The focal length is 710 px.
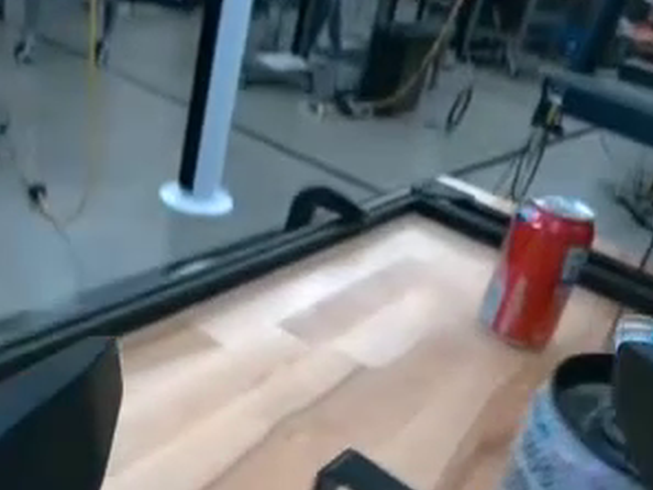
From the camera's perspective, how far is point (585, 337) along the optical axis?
65.5 cm

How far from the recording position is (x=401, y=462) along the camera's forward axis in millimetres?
438

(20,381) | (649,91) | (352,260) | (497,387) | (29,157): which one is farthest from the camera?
(29,157)

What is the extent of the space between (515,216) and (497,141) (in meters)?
3.728

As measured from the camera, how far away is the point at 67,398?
0.276ft

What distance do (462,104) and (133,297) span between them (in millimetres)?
4179

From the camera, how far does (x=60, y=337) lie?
1.478 feet

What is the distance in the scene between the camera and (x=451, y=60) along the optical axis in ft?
16.740

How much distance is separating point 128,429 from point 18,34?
383.0cm

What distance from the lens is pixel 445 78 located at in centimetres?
498.8

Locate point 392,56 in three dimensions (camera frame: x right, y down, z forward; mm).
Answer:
(374, -1084, 4093)

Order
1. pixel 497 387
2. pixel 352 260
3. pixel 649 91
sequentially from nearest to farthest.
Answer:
pixel 497 387
pixel 352 260
pixel 649 91

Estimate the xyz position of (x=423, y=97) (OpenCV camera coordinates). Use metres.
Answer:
(0.622, -0.955, 4.640)

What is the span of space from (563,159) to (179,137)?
2032mm

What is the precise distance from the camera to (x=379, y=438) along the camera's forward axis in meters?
0.454

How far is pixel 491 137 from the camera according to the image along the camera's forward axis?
4256mm

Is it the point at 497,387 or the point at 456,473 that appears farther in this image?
the point at 497,387

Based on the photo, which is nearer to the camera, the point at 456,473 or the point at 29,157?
the point at 456,473

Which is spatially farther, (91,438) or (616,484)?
(616,484)

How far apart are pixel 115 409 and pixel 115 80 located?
3895mm

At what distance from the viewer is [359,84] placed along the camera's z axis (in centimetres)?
418.7

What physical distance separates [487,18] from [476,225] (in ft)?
14.359

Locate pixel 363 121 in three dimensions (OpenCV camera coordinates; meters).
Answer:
(0.205, -0.690, 4.005)
